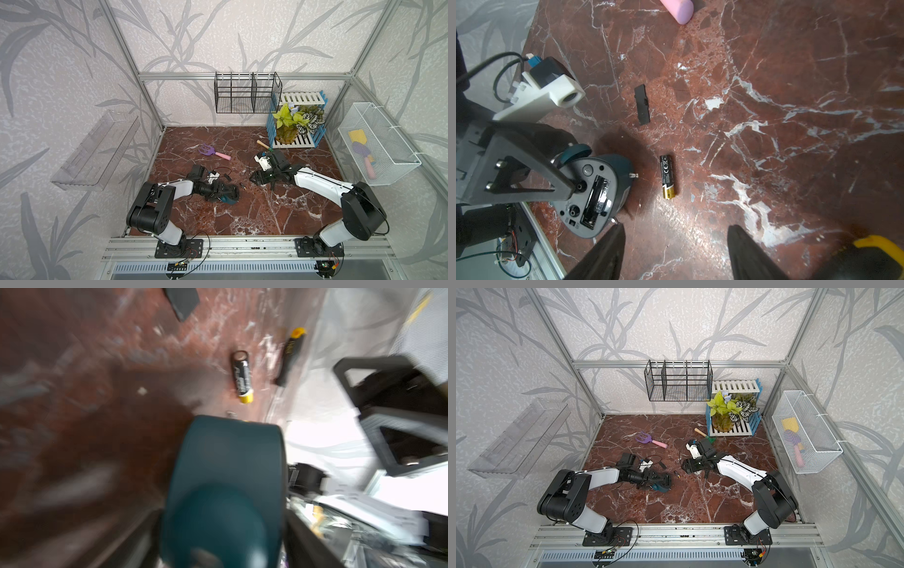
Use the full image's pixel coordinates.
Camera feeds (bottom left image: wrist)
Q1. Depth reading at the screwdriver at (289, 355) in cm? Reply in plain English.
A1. 26.4 centimetres, roughly.

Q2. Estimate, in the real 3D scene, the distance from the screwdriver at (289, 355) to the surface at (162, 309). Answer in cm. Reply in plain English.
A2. Close to 24.3 centimetres.

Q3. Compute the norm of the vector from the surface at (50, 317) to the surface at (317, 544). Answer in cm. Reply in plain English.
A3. The distance is about 11.5 centimetres.

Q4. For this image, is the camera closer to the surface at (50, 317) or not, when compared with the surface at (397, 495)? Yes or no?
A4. yes

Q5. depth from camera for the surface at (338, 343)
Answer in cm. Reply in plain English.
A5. I'd estimate 60.7 centimetres.

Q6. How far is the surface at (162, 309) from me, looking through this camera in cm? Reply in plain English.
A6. It's 6.8 centimetres away.

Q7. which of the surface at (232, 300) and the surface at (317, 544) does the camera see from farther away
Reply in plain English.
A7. The surface at (232, 300) is deeper.

